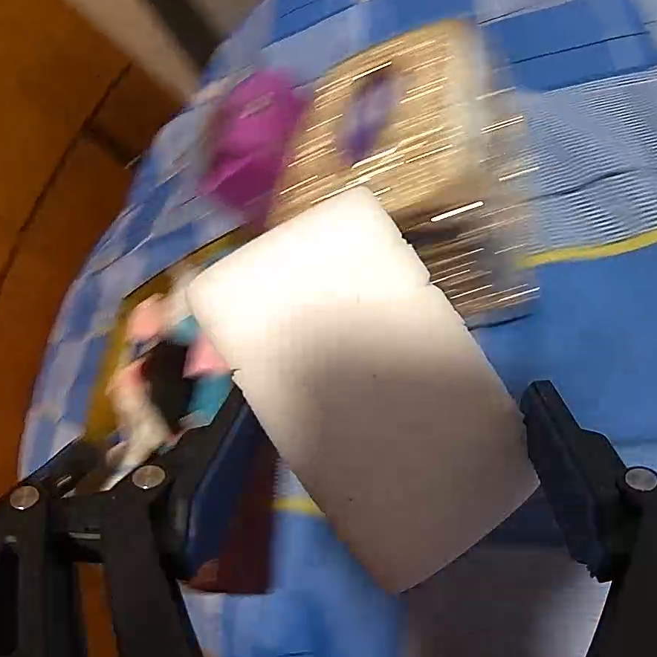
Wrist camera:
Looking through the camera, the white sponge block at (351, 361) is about 10 centimetres away.
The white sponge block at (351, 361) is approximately 5 centimetres in width.
